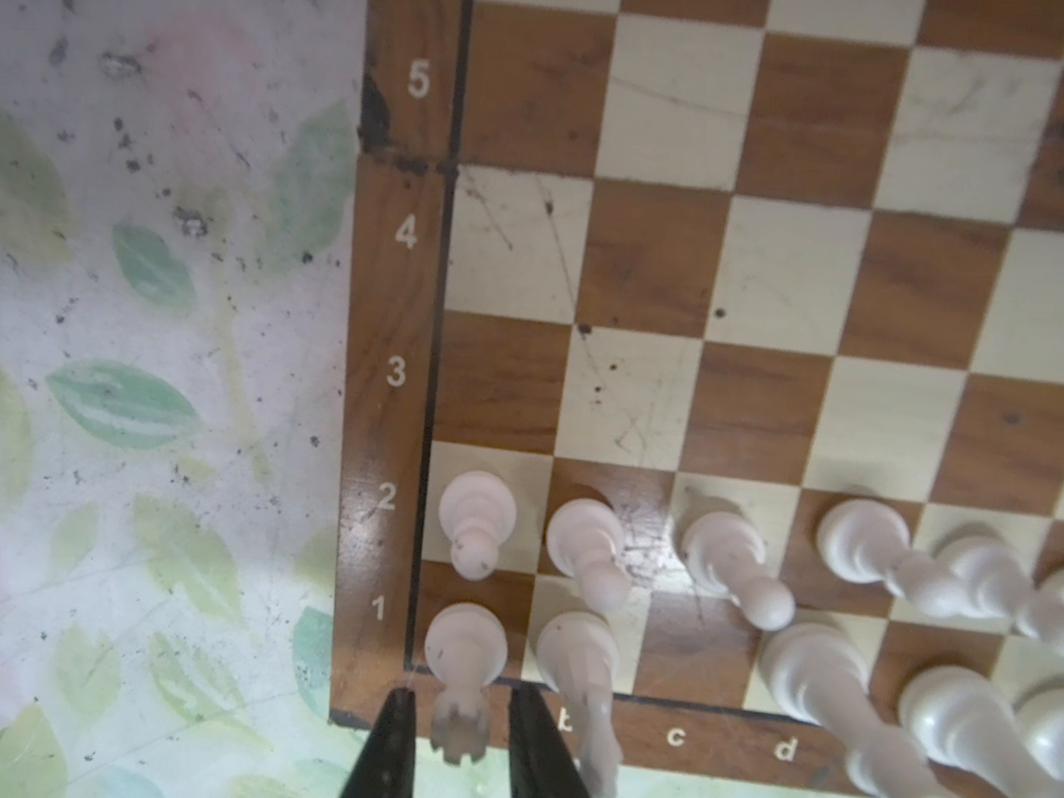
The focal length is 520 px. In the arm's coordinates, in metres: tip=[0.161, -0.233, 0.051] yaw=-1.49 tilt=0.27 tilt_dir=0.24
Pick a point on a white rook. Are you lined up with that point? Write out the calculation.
White rook: pixel (464, 659)
Going straight down, the gripper lands at: (460, 724)
Gap right in the image: about 0.000 m
Gap up in the image: about 0.004 m
Image right, in the arm's axes = (cos(yaw), sin(yaw)) = (cos(-1.49), sin(-1.49)) = (0.081, -0.997)
Image up, in the arm's axes = (-sin(yaw), cos(yaw)) = (0.997, 0.081)
Move = gap right * image right + gap up * image up = 0.000 * (0.081, -0.997) + 0.004 * (0.997, 0.081) = (0.004, 0.000) m
New position = tip + move = (0.161, -0.233) + (0.004, 0.000) = (0.165, -0.233) m
Length of the move = sqrt(0.004^2 + 0.000^2) = 0.004 m
Lined up (within 0.02 m)? 0.004 < 0.02, so yes
